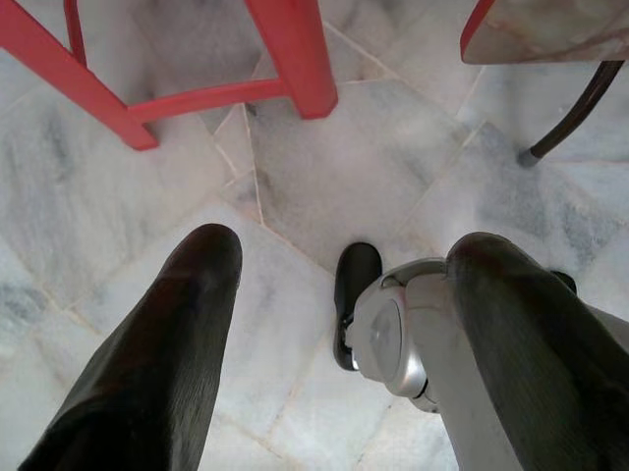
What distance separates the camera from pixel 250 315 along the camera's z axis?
63.8 cm

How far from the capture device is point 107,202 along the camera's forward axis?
64.0 centimetres

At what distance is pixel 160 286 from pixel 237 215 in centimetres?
57.5

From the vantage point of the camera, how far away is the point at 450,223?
2.067 feet

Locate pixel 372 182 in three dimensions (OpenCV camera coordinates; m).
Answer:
(0.087, -0.084, 0.630)

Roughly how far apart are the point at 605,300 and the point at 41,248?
913 mm

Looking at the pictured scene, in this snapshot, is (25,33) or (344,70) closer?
(25,33)

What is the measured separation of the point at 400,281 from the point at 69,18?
0.532 m

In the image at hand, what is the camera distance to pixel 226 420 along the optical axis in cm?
64.2

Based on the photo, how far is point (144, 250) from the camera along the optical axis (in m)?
0.640

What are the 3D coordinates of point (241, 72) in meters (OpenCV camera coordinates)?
(-0.122, -0.259, 0.630)

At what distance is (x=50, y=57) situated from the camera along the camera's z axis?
36.8cm

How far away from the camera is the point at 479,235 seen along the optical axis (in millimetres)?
99

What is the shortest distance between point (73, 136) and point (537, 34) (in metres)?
0.657

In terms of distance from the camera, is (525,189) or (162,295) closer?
(162,295)

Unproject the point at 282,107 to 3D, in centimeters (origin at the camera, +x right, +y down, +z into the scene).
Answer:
(-5.6, -20.2, 62.9)

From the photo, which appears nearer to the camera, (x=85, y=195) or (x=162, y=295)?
(x=162, y=295)

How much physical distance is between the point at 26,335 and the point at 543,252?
2.791ft

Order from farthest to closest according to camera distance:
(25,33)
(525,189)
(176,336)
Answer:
(525,189) > (25,33) > (176,336)

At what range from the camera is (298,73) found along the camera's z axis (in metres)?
0.465

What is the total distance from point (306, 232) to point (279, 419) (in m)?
0.306

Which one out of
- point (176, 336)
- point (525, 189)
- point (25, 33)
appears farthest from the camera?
point (525, 189)

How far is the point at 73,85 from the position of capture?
0.416 metres
